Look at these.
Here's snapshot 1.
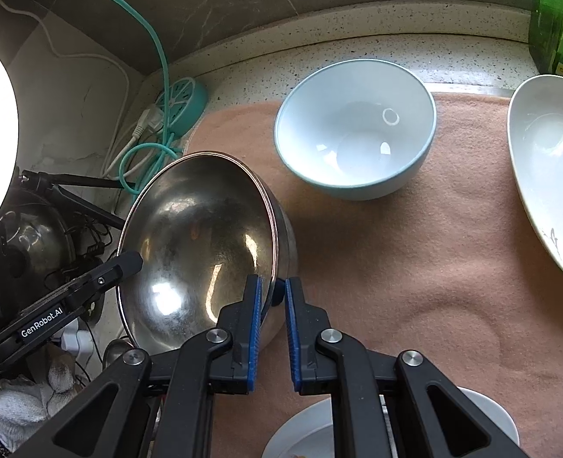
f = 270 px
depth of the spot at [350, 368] 66 mm
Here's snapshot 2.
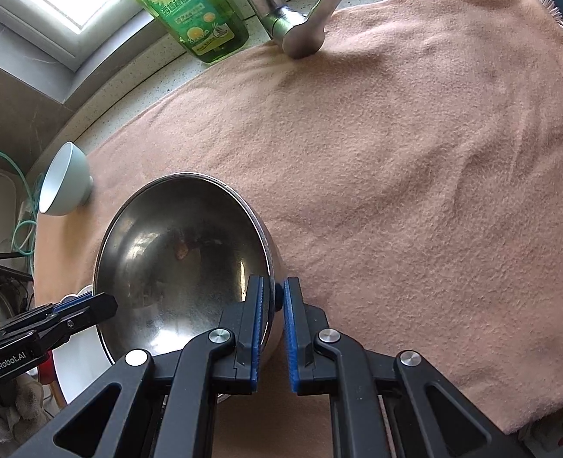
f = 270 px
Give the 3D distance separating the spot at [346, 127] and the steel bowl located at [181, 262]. 164 mm
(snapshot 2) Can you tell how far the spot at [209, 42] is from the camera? 284 mm
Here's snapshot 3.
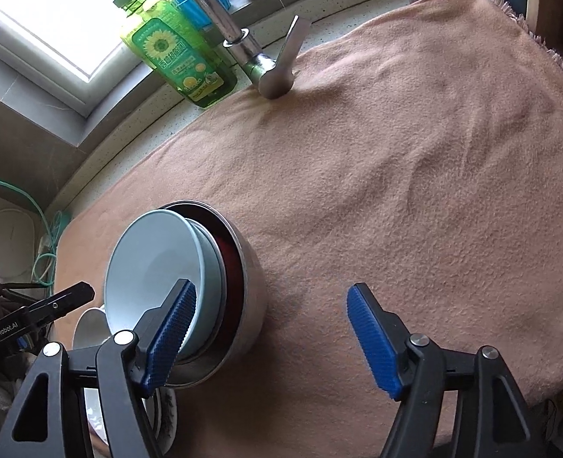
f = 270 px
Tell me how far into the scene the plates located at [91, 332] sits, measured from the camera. 259 mm
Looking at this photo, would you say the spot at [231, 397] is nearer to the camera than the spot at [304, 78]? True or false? True
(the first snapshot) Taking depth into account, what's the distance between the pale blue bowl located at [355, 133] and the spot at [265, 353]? 192 mm
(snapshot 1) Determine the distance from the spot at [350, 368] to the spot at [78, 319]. 548 mm
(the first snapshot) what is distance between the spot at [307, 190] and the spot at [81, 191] 365 mm
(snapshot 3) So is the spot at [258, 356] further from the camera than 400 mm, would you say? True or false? False
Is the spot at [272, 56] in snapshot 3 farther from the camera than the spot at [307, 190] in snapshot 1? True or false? True
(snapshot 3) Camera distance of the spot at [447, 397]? 142 mm
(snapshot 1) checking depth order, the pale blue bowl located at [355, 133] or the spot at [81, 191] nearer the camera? The pale blue bowl located at [355, 133]
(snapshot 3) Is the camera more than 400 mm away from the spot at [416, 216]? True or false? False
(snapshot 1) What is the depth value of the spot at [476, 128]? 166 mm
